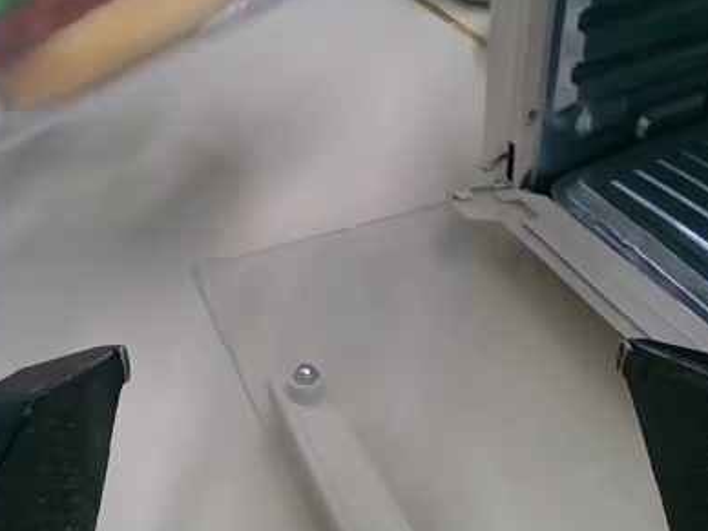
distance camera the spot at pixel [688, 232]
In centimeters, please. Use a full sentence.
In this image, the depth of the spot at pixel [688, 232] is roughly 28.1 centimeters.
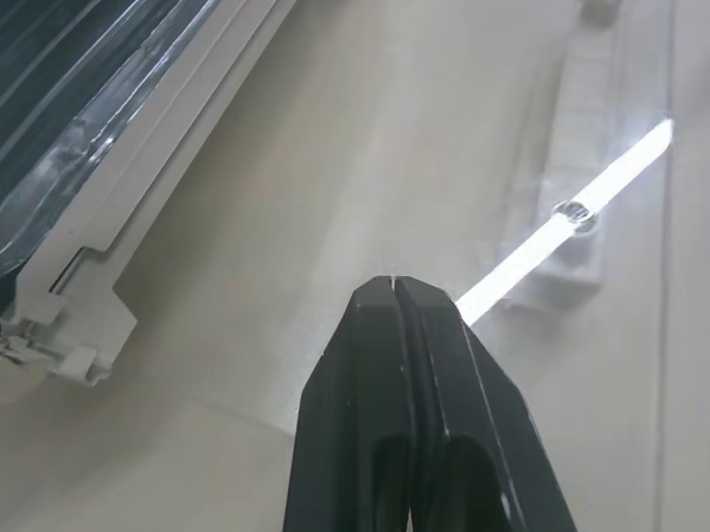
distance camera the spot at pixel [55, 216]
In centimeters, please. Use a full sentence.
In this image, the depth of the spot at pixel [55, 216] is roughly 11.4 centimeters.
